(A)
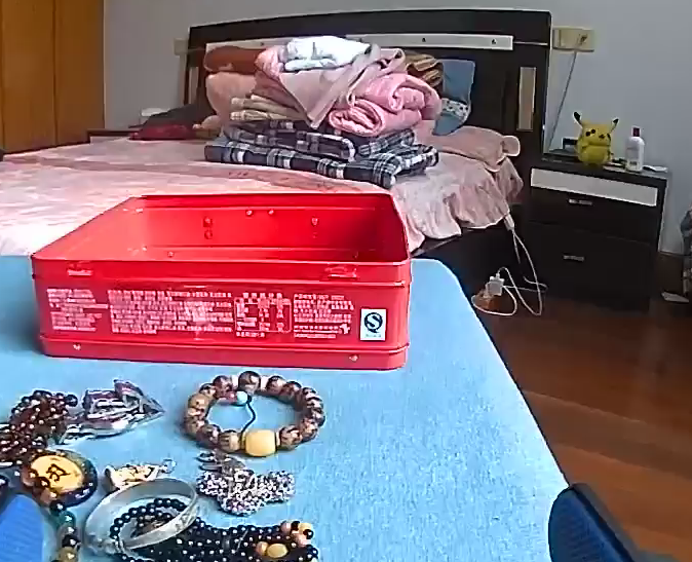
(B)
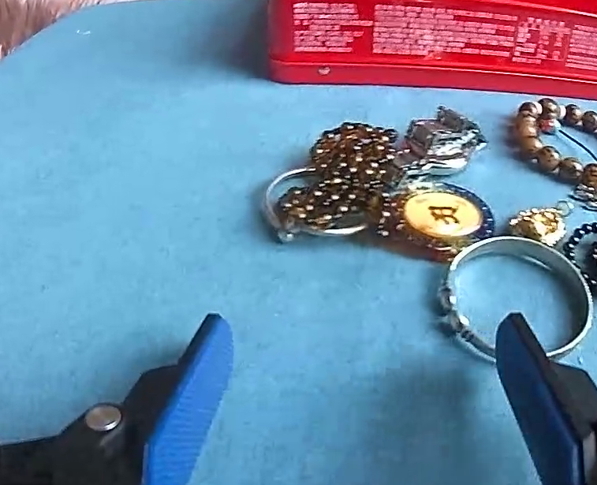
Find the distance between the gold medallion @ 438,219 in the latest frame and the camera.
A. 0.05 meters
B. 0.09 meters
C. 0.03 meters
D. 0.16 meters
D.
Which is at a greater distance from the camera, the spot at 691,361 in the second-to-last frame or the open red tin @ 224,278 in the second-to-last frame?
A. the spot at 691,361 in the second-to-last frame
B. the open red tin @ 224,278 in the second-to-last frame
A.
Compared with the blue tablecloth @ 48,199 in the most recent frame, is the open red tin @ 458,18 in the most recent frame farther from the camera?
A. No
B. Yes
B.
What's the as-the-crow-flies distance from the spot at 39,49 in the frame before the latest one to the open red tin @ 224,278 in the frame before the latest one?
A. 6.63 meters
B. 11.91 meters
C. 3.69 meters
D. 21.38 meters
C.
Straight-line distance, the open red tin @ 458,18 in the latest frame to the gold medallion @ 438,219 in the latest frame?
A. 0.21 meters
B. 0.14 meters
B.
